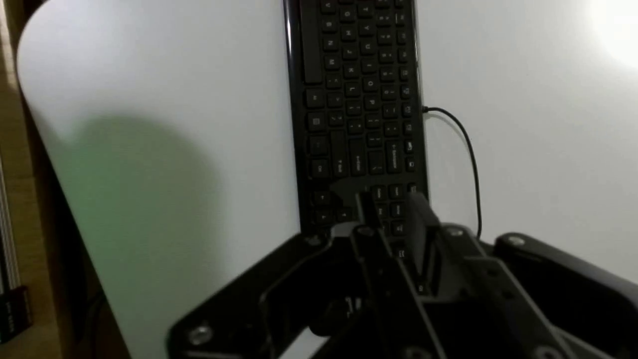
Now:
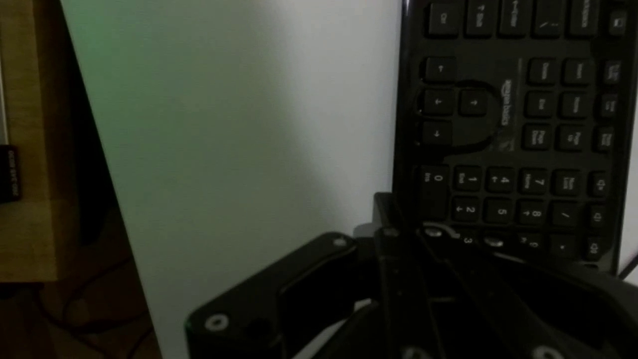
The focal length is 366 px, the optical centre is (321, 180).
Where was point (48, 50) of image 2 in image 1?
[46, 210]
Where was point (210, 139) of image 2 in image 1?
[179, 258]
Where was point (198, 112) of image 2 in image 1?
[169, 241]
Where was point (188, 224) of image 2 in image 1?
[168, 319]
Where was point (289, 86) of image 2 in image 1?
[230, 216]
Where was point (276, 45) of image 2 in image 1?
[219, 192]
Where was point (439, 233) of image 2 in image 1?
on the gripper
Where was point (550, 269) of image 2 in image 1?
on the gripper
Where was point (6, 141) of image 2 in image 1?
[18, 283]
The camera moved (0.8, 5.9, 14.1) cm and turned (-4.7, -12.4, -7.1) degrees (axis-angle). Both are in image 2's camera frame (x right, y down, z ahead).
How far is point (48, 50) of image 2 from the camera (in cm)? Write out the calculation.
Match in image 1: (46, 210)
Lens distortion: small
Without the rotation = (46, 210) rotated by (4.7, 12.4, 7.1) degrees = (154, 153)
Parallax in x = 154 − 48 = 106 px
Pixels from centre = 154 − 321 = -167 px
Depth = (focal length × move right − pixels from centre × move ahead) ÷ parallax = (366 × 0.8 − (-167) × 14.1) ÷ 106 = (292.8 − (-2354.7)) ÷ 106 = 2647.5 ÷ 106 = 25.0 cm
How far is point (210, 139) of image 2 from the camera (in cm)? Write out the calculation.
Match in image 1: (179, 258)
Lens distortion: small
Without the rotation = (179, 258) rotated by (4.7, 12.4, 7.1) degrees = (259, 211)
Parallax in y = 211 − 139 = 72 px
Pixels from centre = 211 − 180 = 31 px
Depth = (focal length × move down − pixels from centre × move ahead) ÷ parallax = (366 × 5.9 − 31 × 14.1) ÷ 72 = (2159.4 − 437.1) ÷ 72 = 1722.3 ÷ 72 = 23.9 cm
